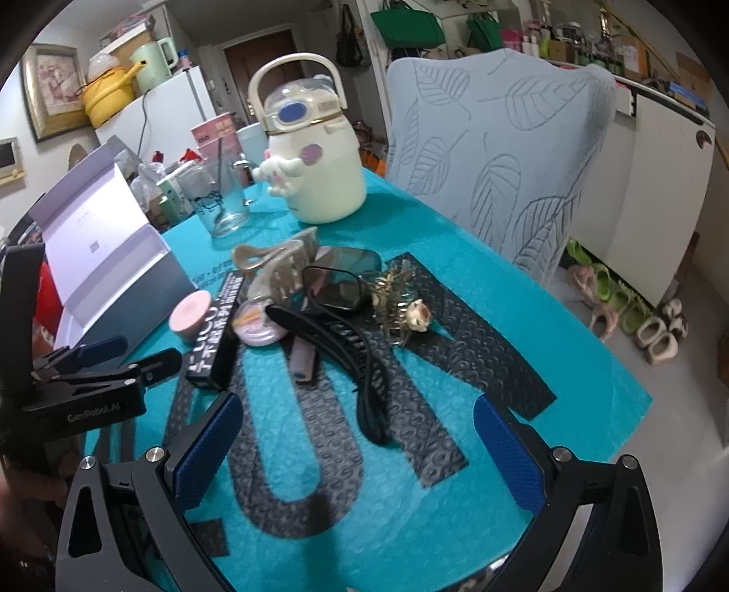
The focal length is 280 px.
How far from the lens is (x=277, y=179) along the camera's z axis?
24.8 centimetres

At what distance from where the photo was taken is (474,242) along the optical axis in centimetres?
22.9

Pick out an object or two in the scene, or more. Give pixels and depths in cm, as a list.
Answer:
- black lip-gloss carton (218, 337): 19.3 cm
- grey leaf-pattern chair (501, 150): 26.9 cm
- pink round compact (190, 316): 21.4 cm
- gold hair clip (405, 305): 17.2 cm
- blush pan (257, 326): 20.1 cm
- black comb clip (346, 350): 16.0 cm

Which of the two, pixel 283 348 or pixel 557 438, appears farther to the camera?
pixel 283 348

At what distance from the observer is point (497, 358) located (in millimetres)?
149

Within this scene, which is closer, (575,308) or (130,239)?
(130,239)

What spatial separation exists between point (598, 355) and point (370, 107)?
2.475 metres

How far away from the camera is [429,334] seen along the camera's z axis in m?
0.178

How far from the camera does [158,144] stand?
75.8 centimetres

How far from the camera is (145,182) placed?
440 mm

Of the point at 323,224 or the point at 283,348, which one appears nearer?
the point at 283,348

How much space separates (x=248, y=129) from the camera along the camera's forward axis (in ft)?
1.361

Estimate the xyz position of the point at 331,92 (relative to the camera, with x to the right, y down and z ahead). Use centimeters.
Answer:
(-2.6, -21.4, 21.2)

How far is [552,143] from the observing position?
194 mm

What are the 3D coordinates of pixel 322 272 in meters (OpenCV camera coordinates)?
(-0.026, -0.028, 0.200)

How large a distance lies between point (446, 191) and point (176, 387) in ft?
1.360

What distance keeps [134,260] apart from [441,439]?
511 millimetres

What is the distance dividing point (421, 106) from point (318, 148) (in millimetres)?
288
